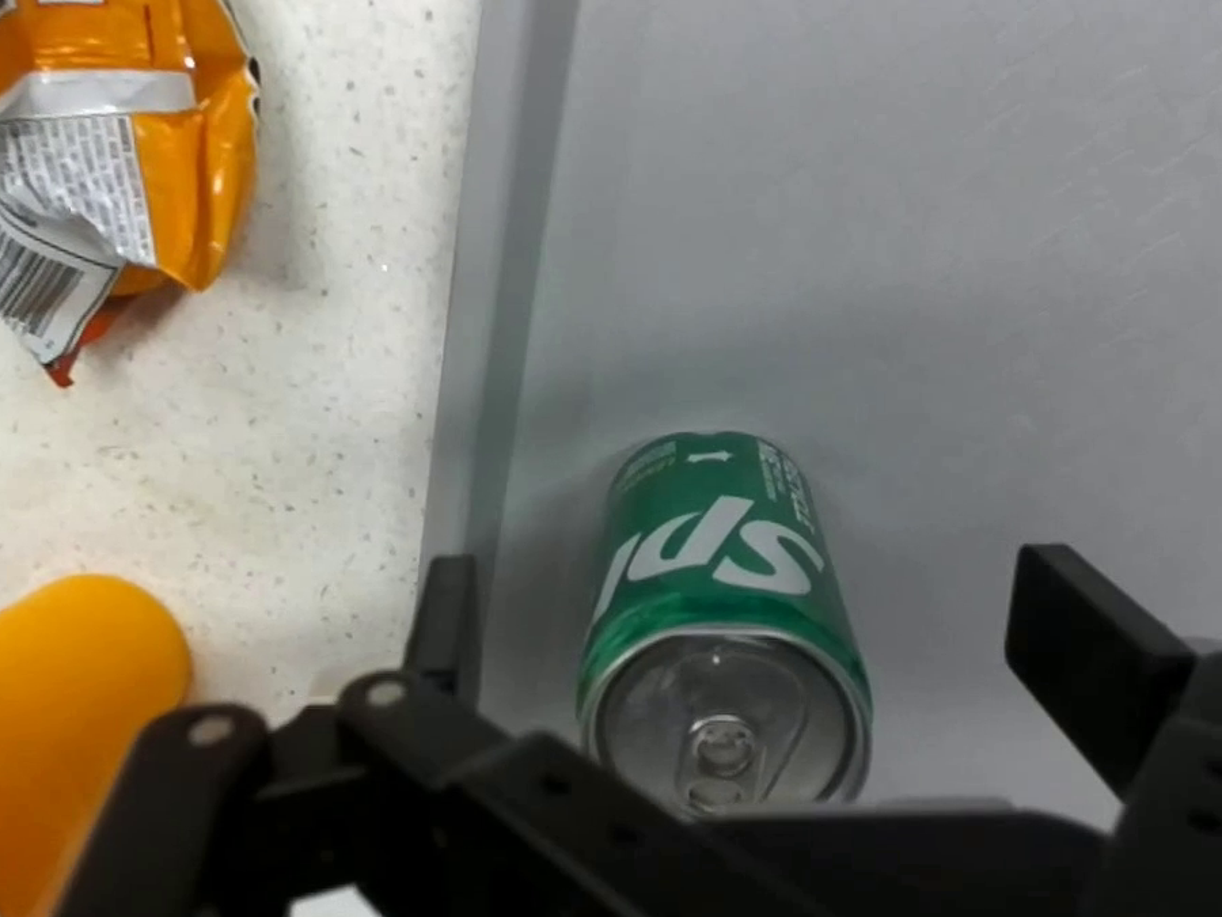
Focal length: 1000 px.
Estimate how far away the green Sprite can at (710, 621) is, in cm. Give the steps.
Real span ≈ 5.0 cm
Edges: (588, 633), (844, 608)
Span in pixels = √((844 − 588)² + (633 − 608)²) = 257 px
Depth = focal length × real span / span in pixels = 1000 × 5.0 / 257 = 19.5 cm
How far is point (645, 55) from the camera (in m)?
0.24
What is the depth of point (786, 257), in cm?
25.4
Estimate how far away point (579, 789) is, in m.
0.09
